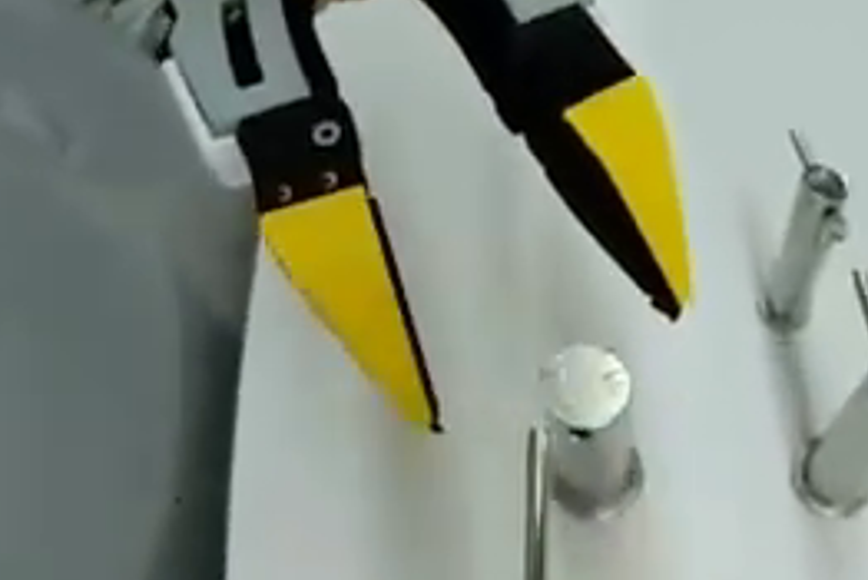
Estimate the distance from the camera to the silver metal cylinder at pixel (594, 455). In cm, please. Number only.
15.6
